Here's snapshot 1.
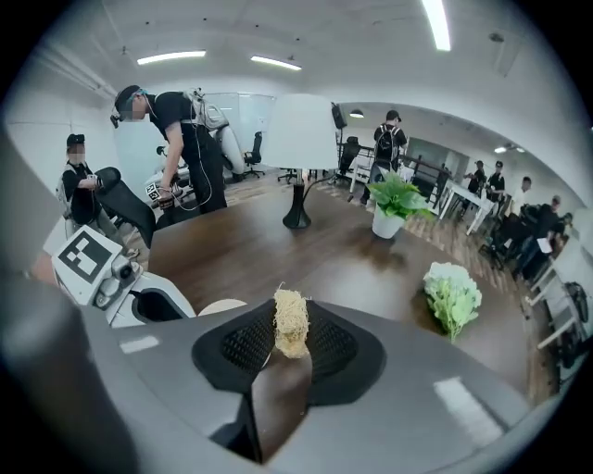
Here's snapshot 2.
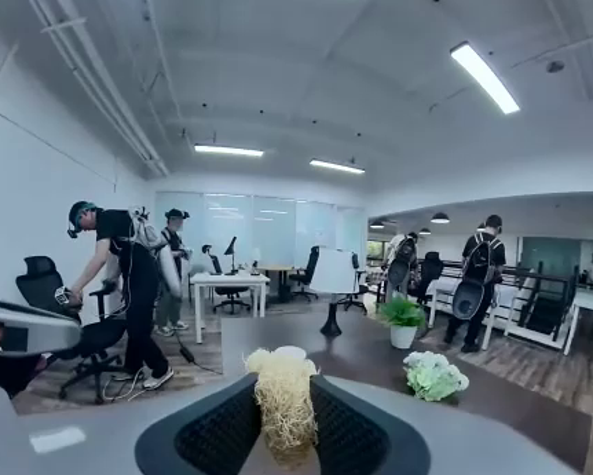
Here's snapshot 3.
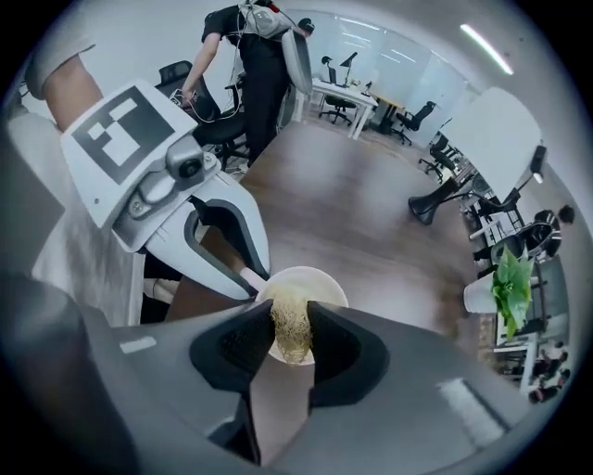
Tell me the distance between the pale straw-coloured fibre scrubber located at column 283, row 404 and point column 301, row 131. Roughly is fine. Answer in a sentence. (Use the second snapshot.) Measured point to point, the pale straw-coloured fibre scrubber located at column 283, row 404 and point column 301, row 131 are 475 cm apart.
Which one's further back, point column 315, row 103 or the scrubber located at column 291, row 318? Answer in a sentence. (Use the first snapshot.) Between point column 315, row 103 and the scrubber located at column 291, row 318, the more distant from the lens is point column 315, row 103.
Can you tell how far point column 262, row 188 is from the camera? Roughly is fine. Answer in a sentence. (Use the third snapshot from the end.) Point column 262, row 188 appears at a camera distance of 289 cm.
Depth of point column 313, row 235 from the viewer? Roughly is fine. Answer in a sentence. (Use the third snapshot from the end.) Looking through the camera, point column 313, row 235 is about 42 cm away.
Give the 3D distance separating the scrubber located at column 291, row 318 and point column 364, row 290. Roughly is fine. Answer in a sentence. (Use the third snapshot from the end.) From the scrubber located at column 291, row 318 to point column 364, row 290 it is 24 cm.
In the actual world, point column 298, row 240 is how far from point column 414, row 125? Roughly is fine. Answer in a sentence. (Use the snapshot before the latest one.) A straight line from point column 298, row 240 to point column 414, row 125 would be 347 cm long.
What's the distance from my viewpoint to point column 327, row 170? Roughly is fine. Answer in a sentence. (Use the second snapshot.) The distance from the camera to point column 327, row 170 is 540 cm.
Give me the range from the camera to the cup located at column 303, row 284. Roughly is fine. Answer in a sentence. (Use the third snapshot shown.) The estimated depth of the cup located at column 303, row 284 from the camera is 12 cm.
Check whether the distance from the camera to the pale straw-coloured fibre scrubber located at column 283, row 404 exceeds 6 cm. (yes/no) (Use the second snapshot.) yes
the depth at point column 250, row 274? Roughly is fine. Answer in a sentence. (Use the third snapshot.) In camera coordinates, point column 250, row 274 has a depth of 12 cm.
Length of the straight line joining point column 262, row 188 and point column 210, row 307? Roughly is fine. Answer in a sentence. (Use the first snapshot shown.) The real-world distance between point column 262, row 188 and point column 210, row 307 is approximately 301 cm.
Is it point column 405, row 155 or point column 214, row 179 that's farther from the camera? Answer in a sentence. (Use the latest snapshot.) Of point column 405, row 155 and point column 214, row 179, the camera is farther from point column 405, row 155.
